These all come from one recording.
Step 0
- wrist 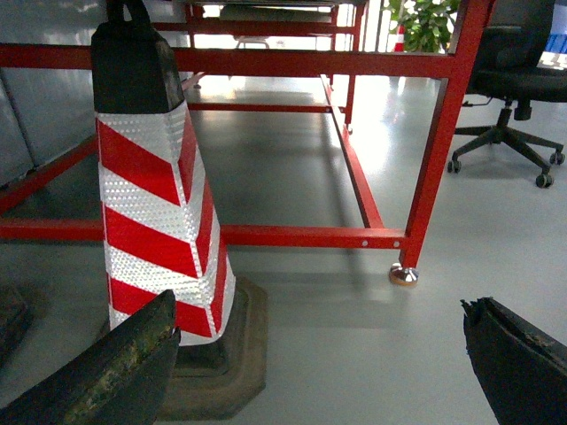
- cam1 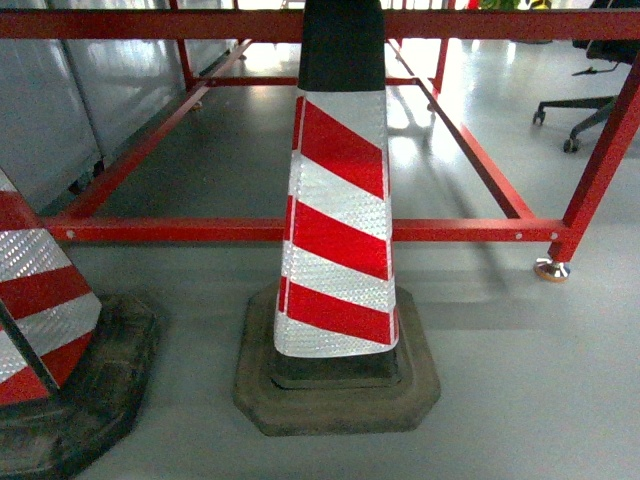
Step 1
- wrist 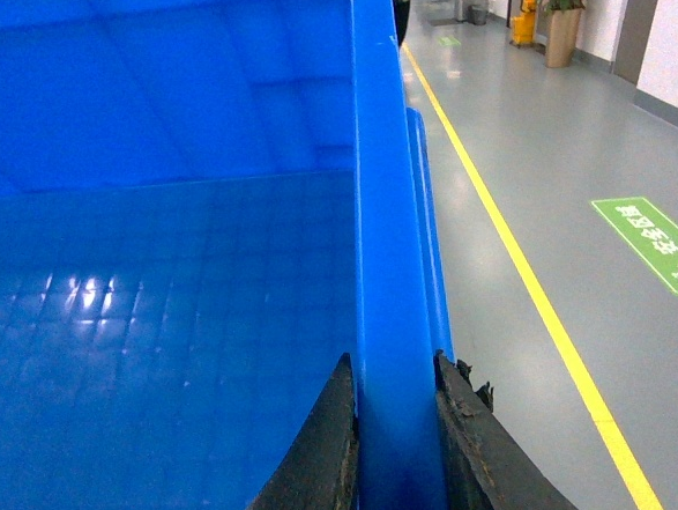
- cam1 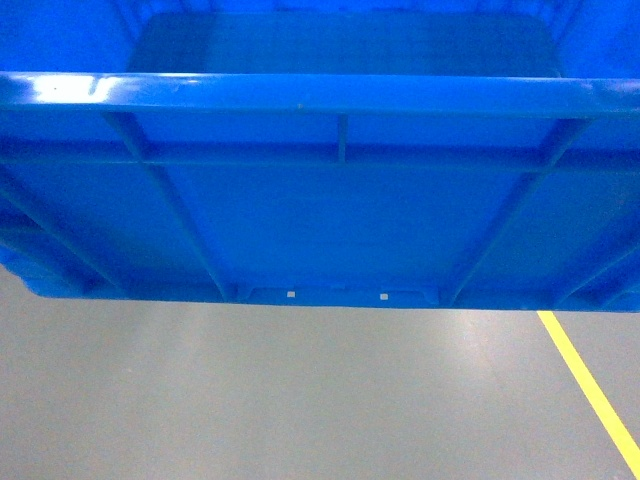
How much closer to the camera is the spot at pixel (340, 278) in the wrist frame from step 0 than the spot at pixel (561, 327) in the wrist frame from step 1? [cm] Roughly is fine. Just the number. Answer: 59
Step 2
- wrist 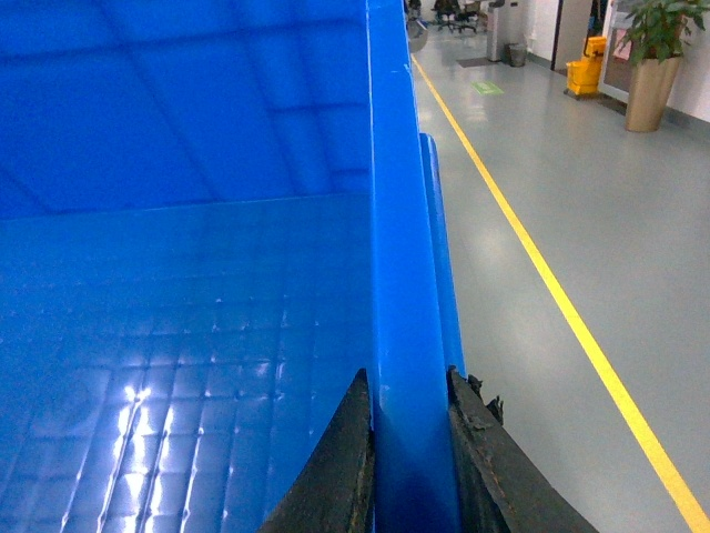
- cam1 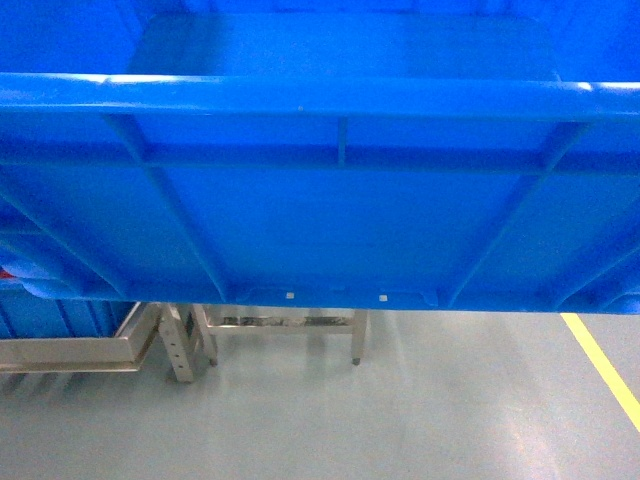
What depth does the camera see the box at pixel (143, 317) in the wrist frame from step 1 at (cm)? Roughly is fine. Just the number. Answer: 29
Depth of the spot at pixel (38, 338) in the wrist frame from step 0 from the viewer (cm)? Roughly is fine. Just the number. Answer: 80
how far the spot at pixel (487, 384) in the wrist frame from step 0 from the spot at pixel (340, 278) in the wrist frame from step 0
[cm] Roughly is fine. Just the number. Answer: 95
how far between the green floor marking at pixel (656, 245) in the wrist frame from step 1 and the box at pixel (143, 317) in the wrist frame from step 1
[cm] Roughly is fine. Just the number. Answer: 218
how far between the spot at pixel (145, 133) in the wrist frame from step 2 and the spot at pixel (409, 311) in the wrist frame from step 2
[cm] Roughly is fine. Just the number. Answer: 25
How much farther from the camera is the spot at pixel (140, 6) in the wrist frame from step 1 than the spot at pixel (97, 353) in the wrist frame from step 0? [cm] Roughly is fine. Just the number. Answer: 14
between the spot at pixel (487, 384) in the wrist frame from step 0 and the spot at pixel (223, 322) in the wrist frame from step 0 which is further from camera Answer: spot at pixel (223, 322) in the wrist frame from step 0
